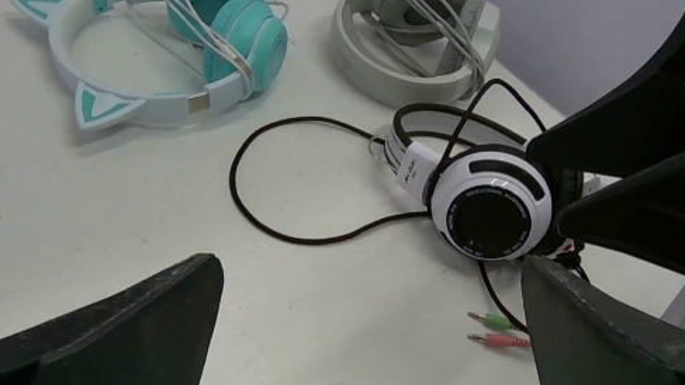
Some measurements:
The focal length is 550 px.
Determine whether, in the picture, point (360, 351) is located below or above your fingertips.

below

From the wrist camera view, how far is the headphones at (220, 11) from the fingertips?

about 15.5 in

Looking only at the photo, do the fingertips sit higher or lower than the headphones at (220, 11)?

lower

